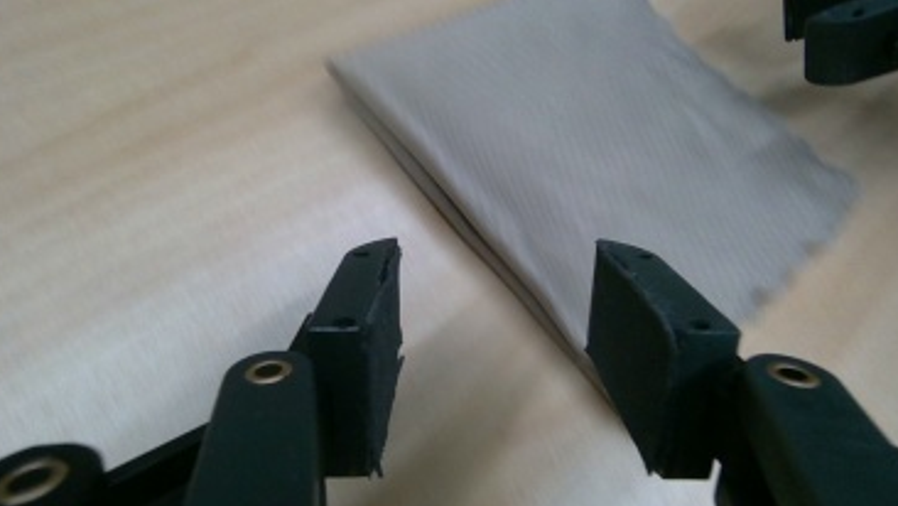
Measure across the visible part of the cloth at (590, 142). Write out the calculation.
True span ≈ 13.2 cm
Edge pixels: (463, 15), (756, 309)
Apparent span = √((756 - 463)² + (309 - 15)²) = 415 px
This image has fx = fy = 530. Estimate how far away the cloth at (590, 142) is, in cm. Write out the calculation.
Distance = focal length × true span / apparent span = 530 × 13.2 / 415 = 16.9 cm
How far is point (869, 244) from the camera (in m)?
0.168
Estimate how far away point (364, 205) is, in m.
0.140
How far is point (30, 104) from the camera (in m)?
0.136
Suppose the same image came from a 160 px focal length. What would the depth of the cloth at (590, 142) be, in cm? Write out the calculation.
Distance = focal length × true span / apparent span = 160 × 13.2 / 415 = 5.1 cm
